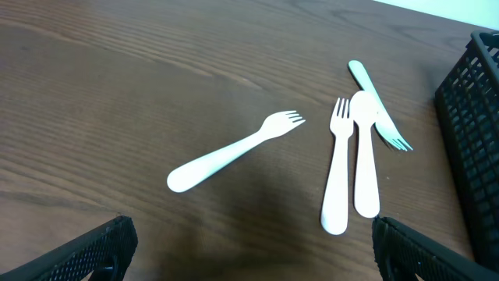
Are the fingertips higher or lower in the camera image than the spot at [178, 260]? The fingertips are higher in the camera image.
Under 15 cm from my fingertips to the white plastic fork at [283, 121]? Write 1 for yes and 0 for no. 0
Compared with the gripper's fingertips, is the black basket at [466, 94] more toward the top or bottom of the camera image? The black basket at [466, 94] is closer to the top edge than the gripper's fingertips.
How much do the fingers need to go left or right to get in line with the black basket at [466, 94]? I need to move sideways to line up with the black basket at [466, 94], and the move is 23.6 cm to the right.
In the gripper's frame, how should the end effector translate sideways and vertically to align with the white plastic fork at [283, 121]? To center the white plastic fork at [283, 121] on the tool axis, the gripper moves 3.5 cm to the right and 2.8 cm down.
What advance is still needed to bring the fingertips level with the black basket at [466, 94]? The remaining forward travel before the fingers are even with the black basket at [466, 94] is 19.7 cm.
